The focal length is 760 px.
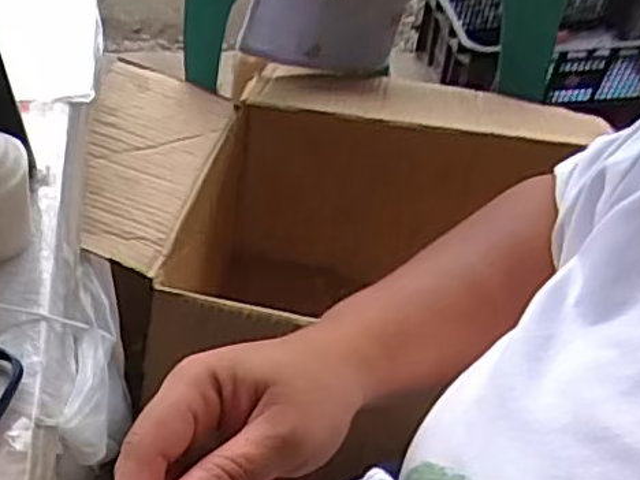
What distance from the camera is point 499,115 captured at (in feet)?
2.667

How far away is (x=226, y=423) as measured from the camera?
11.04 inches

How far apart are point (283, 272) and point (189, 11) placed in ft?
0.994

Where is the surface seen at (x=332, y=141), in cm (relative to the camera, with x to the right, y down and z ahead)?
(0.8, -9.2, 78.9)

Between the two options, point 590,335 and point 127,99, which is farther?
point 127,99

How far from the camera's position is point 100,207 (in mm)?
625

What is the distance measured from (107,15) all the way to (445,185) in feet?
5.337

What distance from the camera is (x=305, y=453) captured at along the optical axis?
0.283 metres

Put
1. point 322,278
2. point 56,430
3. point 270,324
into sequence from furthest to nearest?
point 322,278
point 270,324
point 56,430

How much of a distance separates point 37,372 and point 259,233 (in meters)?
0.494

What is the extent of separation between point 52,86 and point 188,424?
572 millimetres

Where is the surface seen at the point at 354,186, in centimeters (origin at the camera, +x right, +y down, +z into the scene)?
(3.1, -5.2, 84.1)

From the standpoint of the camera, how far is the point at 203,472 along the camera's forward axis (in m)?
0.264

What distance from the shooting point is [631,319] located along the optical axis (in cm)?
27.5

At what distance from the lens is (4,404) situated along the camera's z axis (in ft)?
1.198

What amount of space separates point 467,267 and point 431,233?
1.593 ft

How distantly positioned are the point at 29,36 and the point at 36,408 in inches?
17.72

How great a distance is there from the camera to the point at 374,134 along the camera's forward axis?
2.577 ft

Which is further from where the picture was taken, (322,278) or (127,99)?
(322,278)

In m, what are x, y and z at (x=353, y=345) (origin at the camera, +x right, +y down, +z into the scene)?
(0.013, 0.045, 0.327)

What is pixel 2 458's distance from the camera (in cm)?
34.4

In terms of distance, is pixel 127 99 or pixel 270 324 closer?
pixel 270 324

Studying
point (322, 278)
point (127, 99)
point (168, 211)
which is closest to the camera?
point (168, 211)
